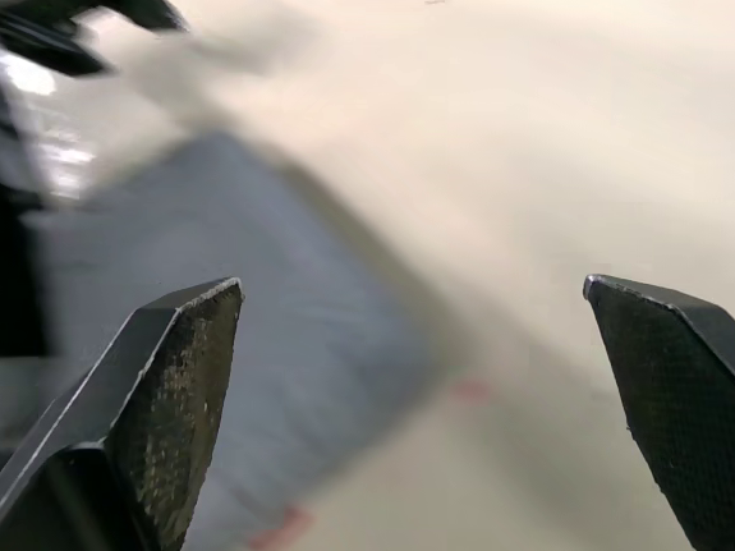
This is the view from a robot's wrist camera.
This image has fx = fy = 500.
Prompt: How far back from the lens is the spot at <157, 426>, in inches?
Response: 2.5

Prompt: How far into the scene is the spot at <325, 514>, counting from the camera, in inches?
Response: 7.0

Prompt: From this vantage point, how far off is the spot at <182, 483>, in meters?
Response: 0.069

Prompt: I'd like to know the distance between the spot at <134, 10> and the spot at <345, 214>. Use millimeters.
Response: 244

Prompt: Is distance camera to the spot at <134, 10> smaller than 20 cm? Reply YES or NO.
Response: NO

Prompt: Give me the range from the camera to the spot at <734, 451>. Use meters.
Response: 0.062

